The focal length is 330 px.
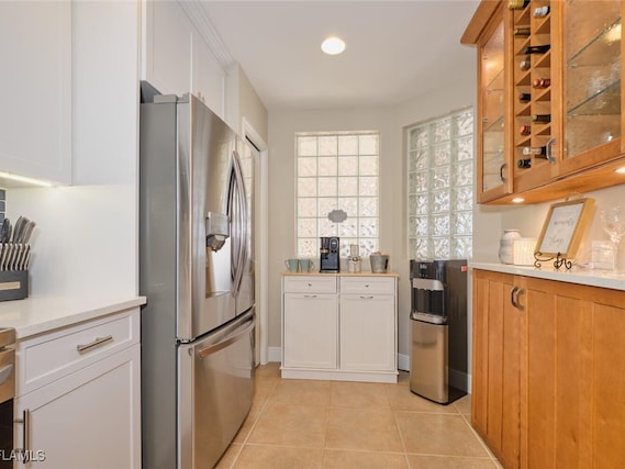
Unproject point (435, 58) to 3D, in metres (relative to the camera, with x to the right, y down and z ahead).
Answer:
(0.95, -1.36, 2.50)

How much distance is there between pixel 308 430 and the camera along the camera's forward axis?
2.08m

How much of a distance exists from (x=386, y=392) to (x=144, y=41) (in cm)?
277

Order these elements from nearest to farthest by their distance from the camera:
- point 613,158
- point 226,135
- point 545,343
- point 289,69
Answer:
1. point 613,158
2. point 545,343
3. point 226,135
4. point 289,69

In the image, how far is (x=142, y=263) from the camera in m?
1.45

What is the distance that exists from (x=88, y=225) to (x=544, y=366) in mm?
1997

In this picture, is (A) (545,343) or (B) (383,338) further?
(B) (383,338)

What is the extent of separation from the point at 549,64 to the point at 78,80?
6.93 feet

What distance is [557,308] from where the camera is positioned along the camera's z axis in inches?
47.5

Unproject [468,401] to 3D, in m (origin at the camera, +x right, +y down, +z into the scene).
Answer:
(1.19, 1.27, 2.46)

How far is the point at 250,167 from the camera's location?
84.3 inches

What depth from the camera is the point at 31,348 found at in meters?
0.92

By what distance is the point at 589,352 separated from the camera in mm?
1032

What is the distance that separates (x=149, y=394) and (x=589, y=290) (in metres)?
1.74

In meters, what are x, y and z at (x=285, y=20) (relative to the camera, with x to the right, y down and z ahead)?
(-0.17, -1.37, 2.09)

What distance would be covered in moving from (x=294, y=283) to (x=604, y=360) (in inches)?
88.5

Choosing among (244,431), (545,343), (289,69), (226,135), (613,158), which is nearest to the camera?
(613,158)

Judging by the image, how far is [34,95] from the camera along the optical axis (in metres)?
1.29

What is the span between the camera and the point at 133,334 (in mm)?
1348

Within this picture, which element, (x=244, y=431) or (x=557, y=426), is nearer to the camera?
(x=557, y=426)

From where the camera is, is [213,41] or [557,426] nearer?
[557,426]

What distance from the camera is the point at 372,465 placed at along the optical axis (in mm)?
1735

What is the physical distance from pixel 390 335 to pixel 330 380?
2.19 feet
